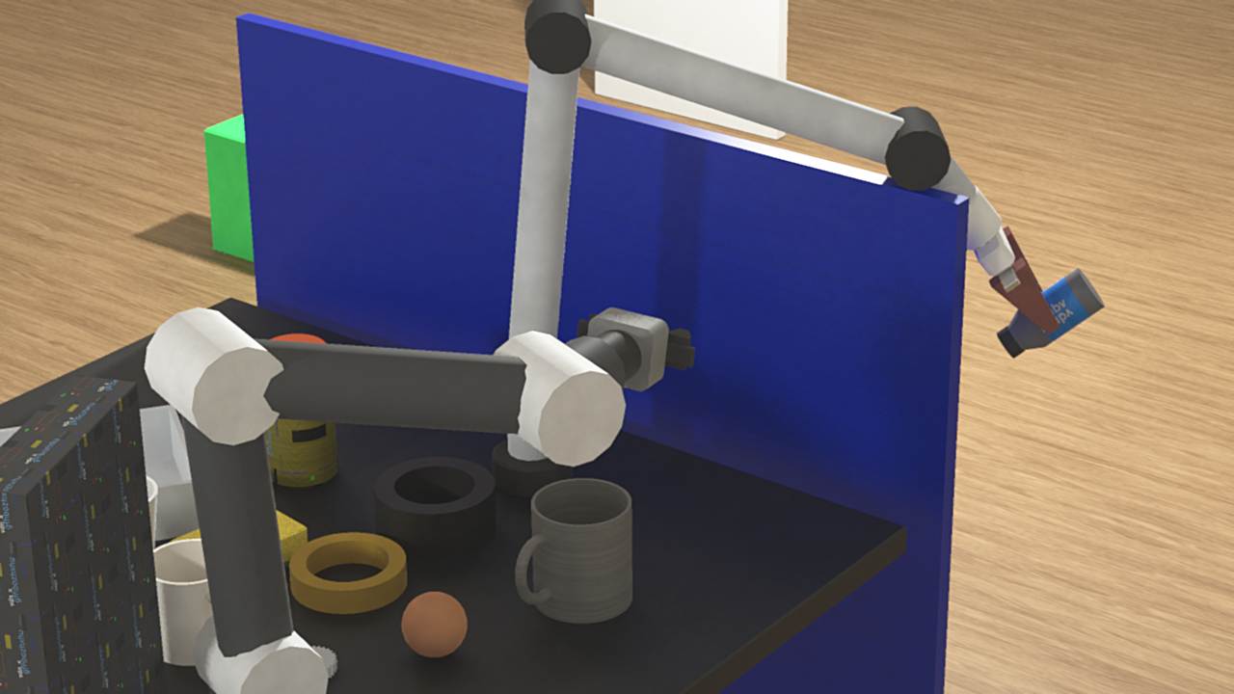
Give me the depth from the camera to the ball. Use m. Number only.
2.28
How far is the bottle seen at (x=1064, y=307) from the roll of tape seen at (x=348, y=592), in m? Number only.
0.73
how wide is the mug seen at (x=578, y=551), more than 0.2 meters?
No
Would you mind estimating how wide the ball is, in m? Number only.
0.06
